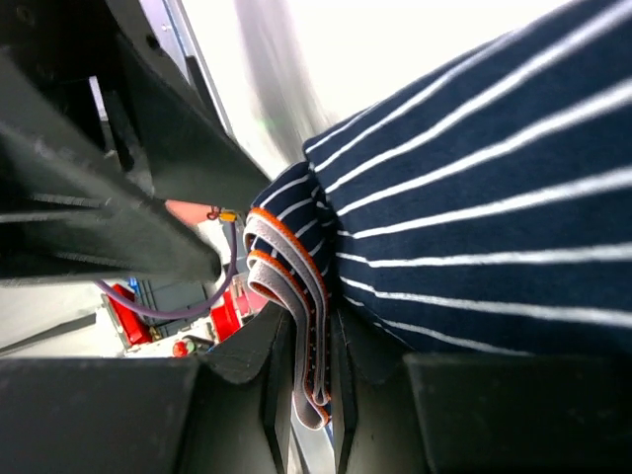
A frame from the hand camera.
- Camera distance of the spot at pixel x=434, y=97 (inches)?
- roughly 2.6 inches
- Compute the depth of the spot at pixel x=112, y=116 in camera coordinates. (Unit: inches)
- roughly 6.5 inches
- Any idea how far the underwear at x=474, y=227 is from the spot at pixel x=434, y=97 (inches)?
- roughly 0.9 inches
